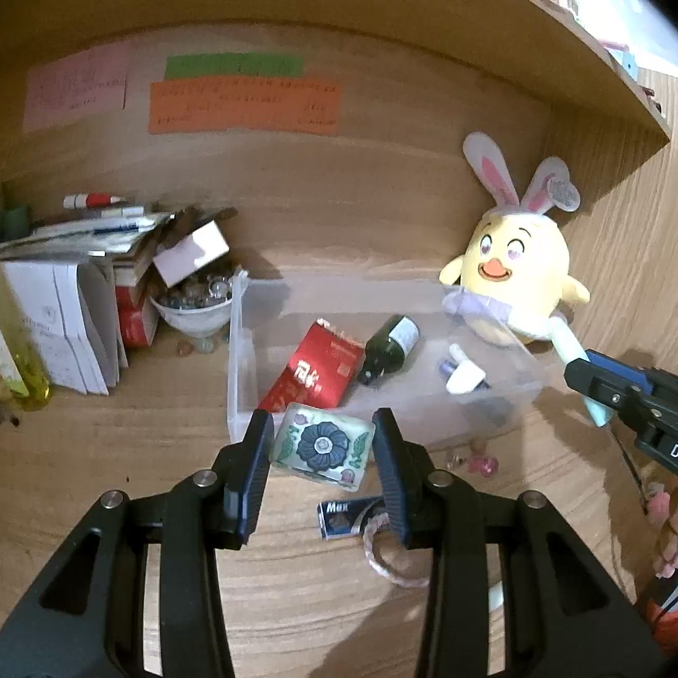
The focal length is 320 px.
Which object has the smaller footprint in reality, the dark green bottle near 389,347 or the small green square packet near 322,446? the small green square packet
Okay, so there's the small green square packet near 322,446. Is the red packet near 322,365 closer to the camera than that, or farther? farther
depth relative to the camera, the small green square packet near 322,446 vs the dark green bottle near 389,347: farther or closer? closer
